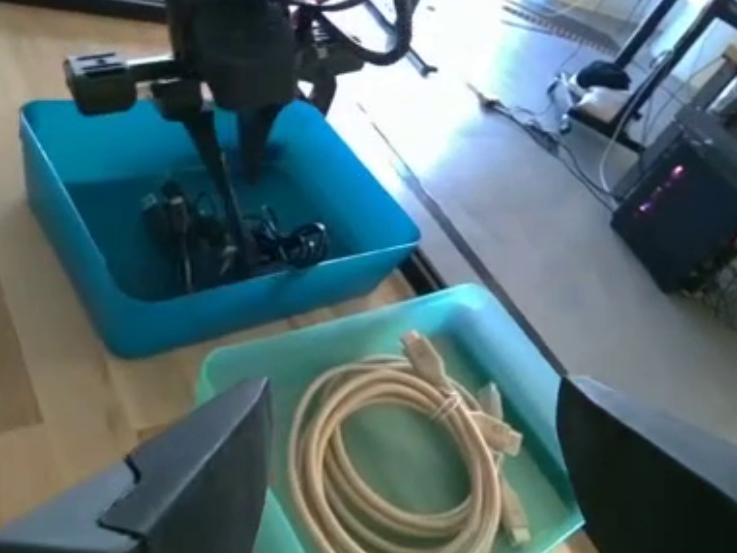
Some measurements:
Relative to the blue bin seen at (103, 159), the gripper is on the right.
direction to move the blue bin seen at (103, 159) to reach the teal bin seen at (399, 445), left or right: right
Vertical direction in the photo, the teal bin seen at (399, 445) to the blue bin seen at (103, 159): up.
